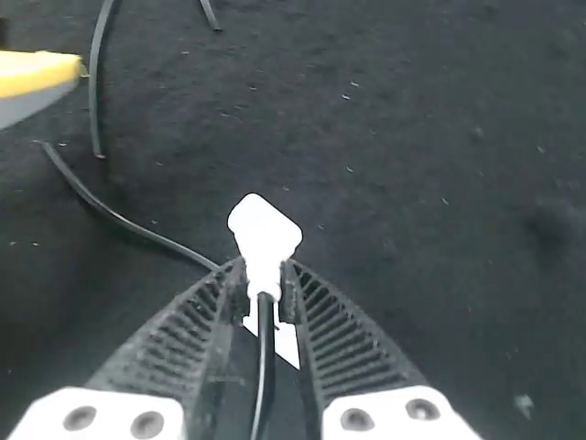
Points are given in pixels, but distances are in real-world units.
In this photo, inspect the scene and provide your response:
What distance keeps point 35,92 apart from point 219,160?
98 millimetres

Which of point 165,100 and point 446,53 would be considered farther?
point 446,53

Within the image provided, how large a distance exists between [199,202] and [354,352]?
0.151 meters

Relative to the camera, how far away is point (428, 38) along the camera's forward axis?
255 millimetres

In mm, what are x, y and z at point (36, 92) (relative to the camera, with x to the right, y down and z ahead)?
(-88, -43, 146)

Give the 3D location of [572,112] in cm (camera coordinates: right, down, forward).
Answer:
(17.3, -6.2, 25.3)

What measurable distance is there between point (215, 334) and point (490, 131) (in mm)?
217

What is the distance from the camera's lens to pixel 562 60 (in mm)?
260

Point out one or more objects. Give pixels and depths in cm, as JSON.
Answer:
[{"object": "white two-prong plug", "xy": [264, 234], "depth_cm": 13.5}]

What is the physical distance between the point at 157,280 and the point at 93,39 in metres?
0.139

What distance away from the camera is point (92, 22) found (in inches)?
9.24

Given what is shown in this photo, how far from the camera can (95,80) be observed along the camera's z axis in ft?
0.753

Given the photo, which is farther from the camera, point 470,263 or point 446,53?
point 446,53

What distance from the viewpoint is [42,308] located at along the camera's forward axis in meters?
0.206

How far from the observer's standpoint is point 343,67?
24.6 cm

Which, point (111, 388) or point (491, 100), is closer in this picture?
point (111, 388)

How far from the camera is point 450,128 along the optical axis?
24.4cm

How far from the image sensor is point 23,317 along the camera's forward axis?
204 millimetres
